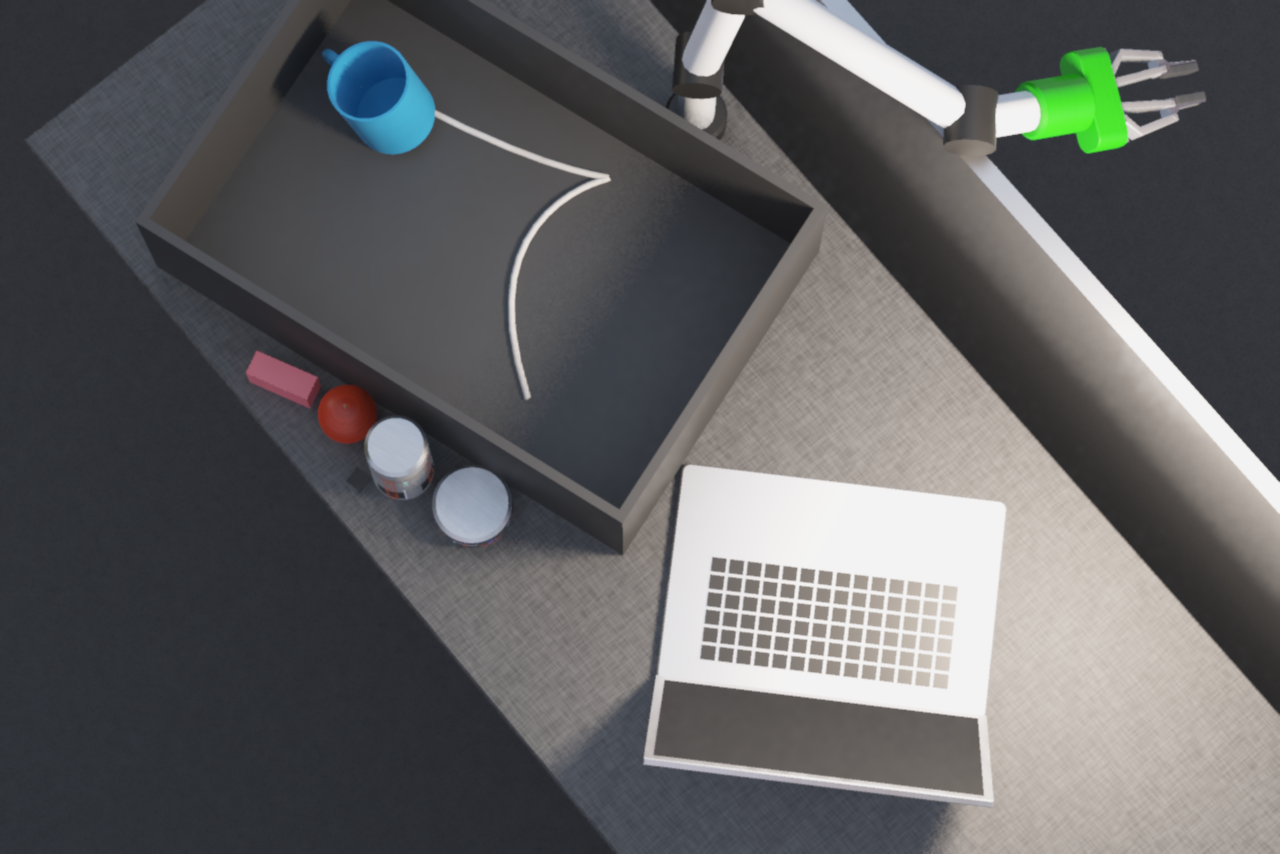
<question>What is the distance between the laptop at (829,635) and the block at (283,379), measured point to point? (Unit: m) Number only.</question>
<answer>0.64</answer>
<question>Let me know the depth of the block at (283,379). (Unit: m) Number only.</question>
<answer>3.67</answer>
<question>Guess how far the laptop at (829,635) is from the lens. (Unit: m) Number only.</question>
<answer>3.64</answer>
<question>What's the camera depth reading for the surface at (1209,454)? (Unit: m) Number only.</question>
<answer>3.40</answer>
